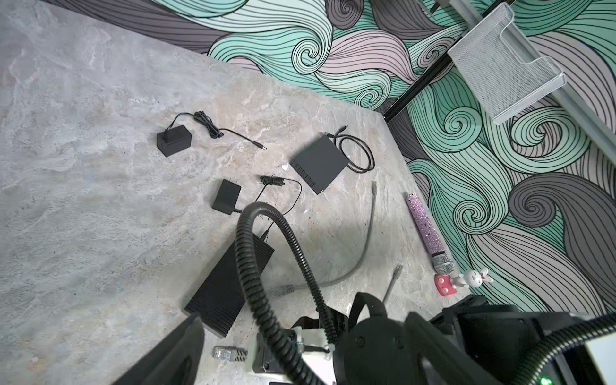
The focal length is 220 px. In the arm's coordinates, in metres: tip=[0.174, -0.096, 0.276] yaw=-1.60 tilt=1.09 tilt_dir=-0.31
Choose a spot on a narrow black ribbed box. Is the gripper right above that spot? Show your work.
Narrow black ribbed box: at (217, 301)
Spot straight below the gripper: (207, 336)
Error right in the image ~ 0.002 m
Error up in the image ~ 0.039 m
Image right, in the arm's axes = (cos(yaw), sin(yaw)) = (cos(-1.60), sin(-1.60)) = (-0.029, -1.000)
Image up, in the arm's axes = (-sin(yaw), cos(yaw)) = (1.000, -0.029)
Move = error right * image right + error up * image up = 0.002 * (-0.029, -1.000) + 0.039 * (1.000, -0.029) = (0.039, -0.003) m
New position = tip + move = (0.174, -0.096) + (0.039, -0.003) = (0.213, -0.099) m
Distance to move = sqrt(0.039**2 + (-0.003)**2) = 0.039 m
Lined up (within 0.02 m)? 0.039 >= 0.02, so no
